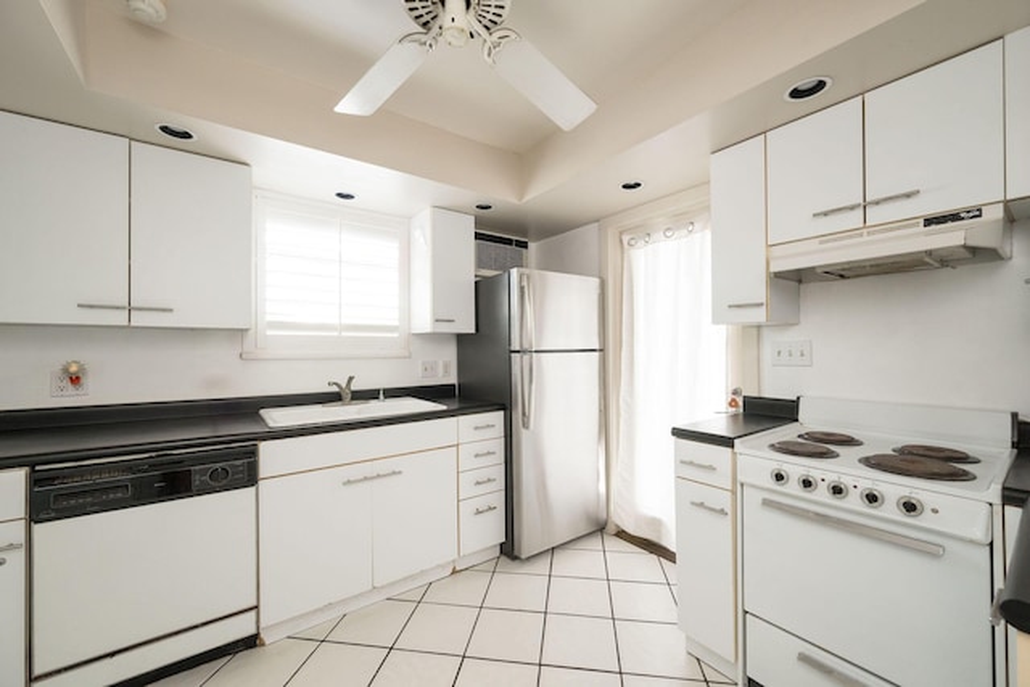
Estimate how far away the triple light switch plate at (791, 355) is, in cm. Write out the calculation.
Endpoints: (771, 353), (812, 353)
Real size ≈ 19.1 cm
Size in pixels = 812 - 771 = 41 px
Focal length ≈ 410 px
Depth = focal length * real size / size in pixels = 410 * 19.1 / 41 = 191.0 cm
